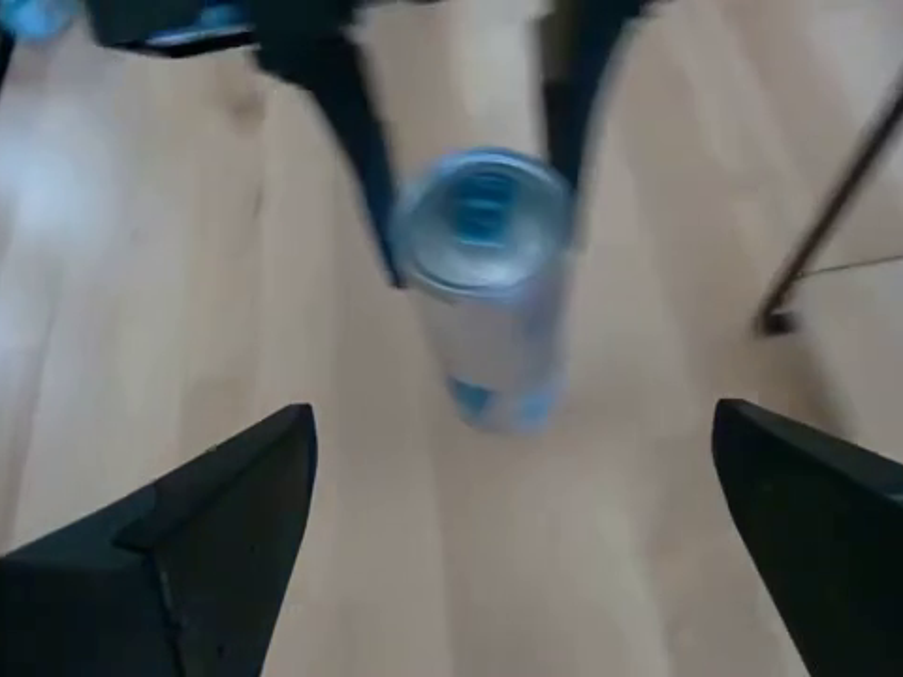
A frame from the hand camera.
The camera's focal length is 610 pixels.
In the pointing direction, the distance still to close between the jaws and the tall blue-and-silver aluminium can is 0.084 meters.
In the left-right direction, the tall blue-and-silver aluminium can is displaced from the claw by 0.002 meters left.
